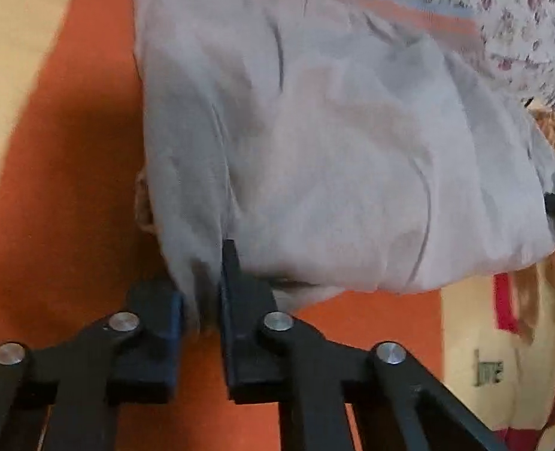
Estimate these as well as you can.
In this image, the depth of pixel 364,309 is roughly 19.0cm.
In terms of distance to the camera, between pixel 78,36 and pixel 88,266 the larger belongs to pixel 78,36.
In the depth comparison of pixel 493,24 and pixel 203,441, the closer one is pixel 203,441.
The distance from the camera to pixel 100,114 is 15.0cm.
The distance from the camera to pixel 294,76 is 16.3cm.
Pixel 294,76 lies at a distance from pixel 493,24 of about 42.9cm.
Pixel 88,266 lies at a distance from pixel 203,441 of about 8.5cm.
